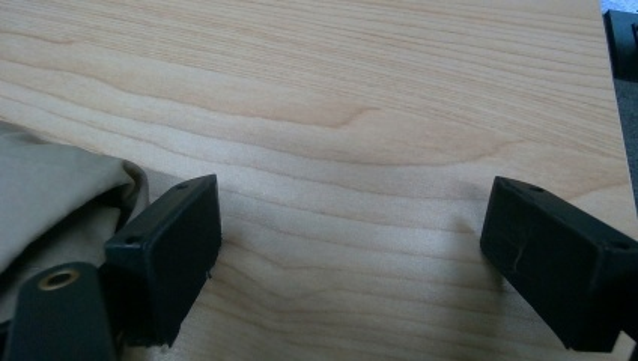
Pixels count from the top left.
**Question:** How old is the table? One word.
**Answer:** Unknown

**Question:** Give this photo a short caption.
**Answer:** Gripper above a wood-grain tabletop

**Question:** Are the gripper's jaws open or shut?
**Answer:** The gripper's jaws are open.

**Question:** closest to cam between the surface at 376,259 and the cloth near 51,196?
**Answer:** cloth near 51,196

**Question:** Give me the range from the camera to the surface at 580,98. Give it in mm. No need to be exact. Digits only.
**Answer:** 127

